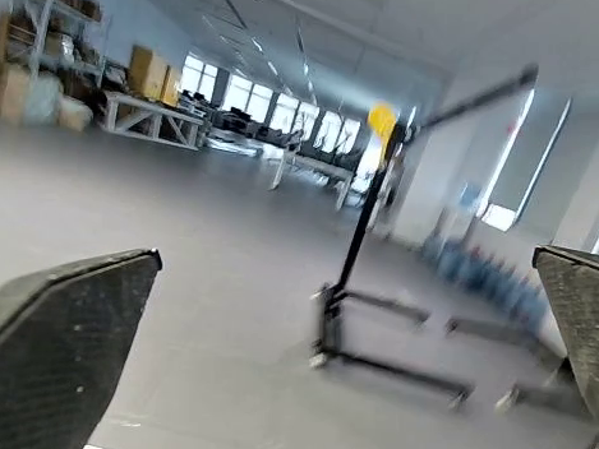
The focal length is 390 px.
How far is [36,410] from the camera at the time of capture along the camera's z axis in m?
0.063

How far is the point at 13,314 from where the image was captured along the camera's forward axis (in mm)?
61

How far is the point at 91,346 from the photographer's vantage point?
0.251 ft

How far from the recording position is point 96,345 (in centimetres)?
7.8

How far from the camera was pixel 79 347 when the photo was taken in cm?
7.3

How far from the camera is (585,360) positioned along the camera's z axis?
7.3 centimetres

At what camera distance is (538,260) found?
0.094 metres

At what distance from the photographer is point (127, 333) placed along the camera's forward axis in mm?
88
